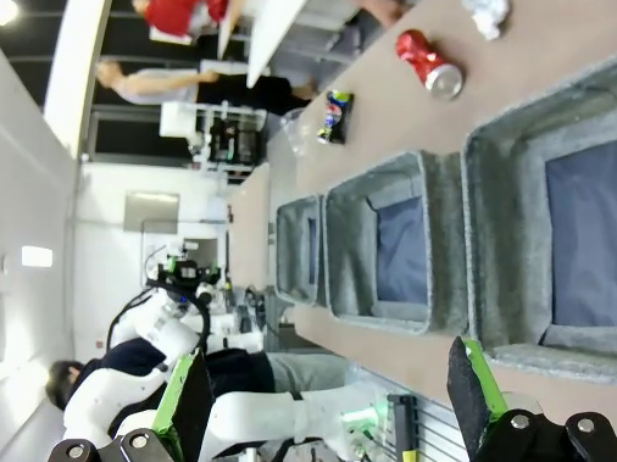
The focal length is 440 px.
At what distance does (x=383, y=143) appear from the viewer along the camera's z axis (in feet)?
2.473

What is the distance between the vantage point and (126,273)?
16.799 ft

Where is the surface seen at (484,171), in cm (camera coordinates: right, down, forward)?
(17.3, -5.9, 41.3)

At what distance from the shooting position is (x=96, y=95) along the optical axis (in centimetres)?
550.9

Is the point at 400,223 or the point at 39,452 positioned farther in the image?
the point at 39,452

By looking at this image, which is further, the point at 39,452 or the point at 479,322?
the point at 39,452

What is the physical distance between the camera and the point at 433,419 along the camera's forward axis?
0.798 meters

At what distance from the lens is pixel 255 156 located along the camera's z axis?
5.146 meters

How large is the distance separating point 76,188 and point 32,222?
1.676 meters

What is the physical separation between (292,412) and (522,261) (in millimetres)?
691

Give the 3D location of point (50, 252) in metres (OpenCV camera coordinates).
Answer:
(-2.716, 0.220, 4.165)

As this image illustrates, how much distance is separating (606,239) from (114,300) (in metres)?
5.418

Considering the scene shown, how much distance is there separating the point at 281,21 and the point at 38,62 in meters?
3.830

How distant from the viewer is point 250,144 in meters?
5.143

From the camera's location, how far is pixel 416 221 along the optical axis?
0.640 metres

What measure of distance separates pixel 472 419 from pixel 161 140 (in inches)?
237.41

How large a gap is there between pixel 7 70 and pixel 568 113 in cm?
368.0

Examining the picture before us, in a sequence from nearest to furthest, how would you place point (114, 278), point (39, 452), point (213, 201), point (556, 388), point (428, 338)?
point (556, 388)
point (428, 338)
point (39, 452)
point (114, 278)
point (213, 201)

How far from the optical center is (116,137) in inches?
216.47

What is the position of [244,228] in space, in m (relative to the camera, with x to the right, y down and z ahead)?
(-0.342, -0.014, 2.370)

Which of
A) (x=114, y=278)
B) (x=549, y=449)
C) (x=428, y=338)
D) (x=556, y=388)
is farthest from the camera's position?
(x=114, y=278)

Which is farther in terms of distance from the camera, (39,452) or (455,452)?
(39,452)

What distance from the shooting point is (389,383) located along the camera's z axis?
3.067 ft
